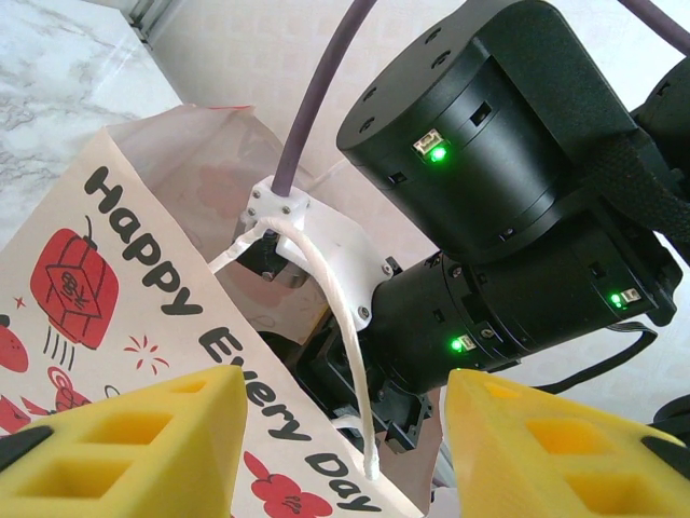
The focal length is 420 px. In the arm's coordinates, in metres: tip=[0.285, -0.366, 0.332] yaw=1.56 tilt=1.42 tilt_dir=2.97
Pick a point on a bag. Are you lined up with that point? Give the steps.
Bag: pixel (123, 312)
Going straight down, the gripper lands: below the image
Error right in the image ≈ -0.026 m
Error up in the image ≈ 0.069 m
Image right, in the arm's axes = (cos(yaw), sin(yaw)) = (cos(1.56), sin(1.56)) = (0.011, 1.000)
Image up, in the arm's axes = (-sin(yaw), cos(yaw)) = (-1.000, 0.011)
Move = error right · image right + error up · image up = -0.026 · (0.011, 1.000) + 0.069 · (-1.000, 0.011) = (-0.069, -0.025) m
Goal = tip + move = (0.285, -0.366) + (-0.069, -0.025) = (0.216, -0.391) m
Length of the move = √((-0.069)² + (-0.025)²) = 0.073 m
Lined up (within 0.02 m)? 0.073 ≥ 0.02, so no
